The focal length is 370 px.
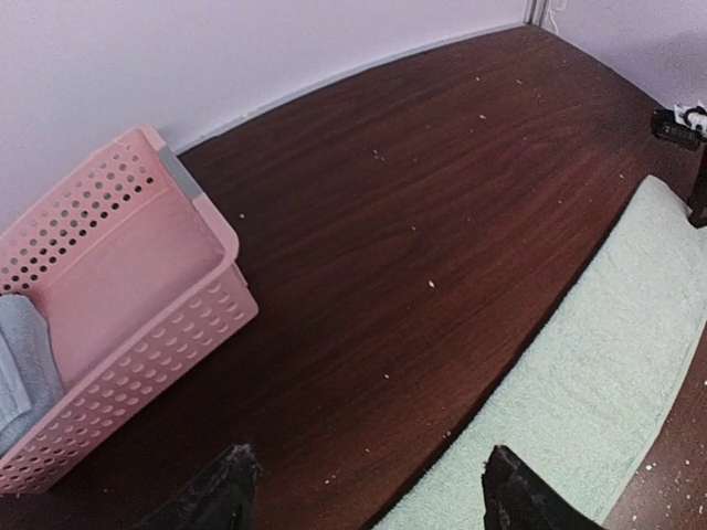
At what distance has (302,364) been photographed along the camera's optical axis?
25.7 cm

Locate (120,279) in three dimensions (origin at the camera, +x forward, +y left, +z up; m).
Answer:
(0.296, 0.225, -0.003)

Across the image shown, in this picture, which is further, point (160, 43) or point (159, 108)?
point (159, 108)

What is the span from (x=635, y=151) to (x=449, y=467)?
417 mm

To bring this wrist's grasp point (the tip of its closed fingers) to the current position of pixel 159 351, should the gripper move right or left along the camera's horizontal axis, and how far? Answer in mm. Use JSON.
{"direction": "left", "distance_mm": 130}

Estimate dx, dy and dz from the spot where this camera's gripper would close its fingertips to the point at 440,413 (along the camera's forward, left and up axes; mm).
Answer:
(143, -51, -40)

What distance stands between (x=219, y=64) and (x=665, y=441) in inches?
22.20

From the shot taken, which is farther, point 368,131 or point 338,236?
point 368,131

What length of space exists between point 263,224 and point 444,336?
18.1cm

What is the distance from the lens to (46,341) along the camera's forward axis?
0.261 m

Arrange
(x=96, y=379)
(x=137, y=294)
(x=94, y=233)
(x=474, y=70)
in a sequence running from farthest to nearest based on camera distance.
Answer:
(x=474, y=70) → (x=94, y=233) → (x=137, y=294) → (x=96, y=379)

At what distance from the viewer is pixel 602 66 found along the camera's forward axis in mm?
455

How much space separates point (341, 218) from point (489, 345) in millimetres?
162

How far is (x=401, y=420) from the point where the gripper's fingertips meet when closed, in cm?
15.1

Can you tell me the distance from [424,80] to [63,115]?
425 millimetres

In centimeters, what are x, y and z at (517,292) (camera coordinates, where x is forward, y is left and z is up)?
(27.6, -12.2, -1.2)

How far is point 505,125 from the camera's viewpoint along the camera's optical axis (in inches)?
14.68

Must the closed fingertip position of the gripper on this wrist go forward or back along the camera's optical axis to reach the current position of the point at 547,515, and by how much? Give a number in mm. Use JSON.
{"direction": "back", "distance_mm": 37}

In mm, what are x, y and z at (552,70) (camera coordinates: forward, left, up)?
(439, -278, 302)

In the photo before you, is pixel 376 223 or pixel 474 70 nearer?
pixel 376 223

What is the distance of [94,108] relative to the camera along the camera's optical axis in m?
0.295

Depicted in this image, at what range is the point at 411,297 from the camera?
0.279 m

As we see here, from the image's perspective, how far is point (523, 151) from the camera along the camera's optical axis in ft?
1.153

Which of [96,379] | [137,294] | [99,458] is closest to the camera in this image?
[96,379]

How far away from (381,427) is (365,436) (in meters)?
0.013

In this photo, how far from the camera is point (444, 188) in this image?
12.96 inches

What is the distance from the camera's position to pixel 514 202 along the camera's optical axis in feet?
1.046
